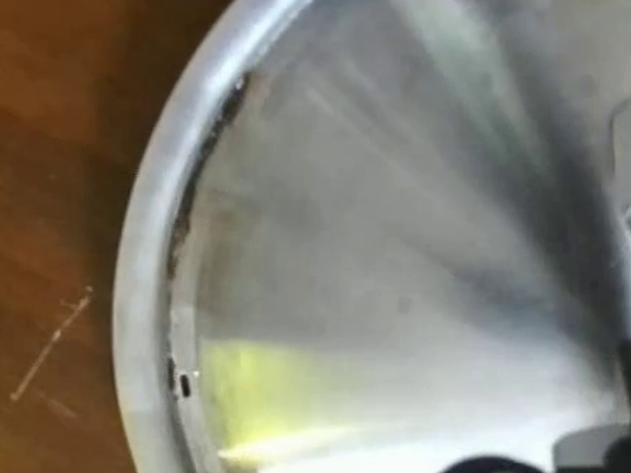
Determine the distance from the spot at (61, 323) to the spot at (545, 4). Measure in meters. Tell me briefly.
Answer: Straight line: 0.104 m.
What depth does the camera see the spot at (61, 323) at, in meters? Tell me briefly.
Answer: Depth: 0.201 m.
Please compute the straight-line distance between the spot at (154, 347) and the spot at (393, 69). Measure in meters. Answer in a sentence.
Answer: It's about 0.064 m.
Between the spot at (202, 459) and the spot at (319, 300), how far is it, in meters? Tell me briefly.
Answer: About 0.036 m, straight-line.
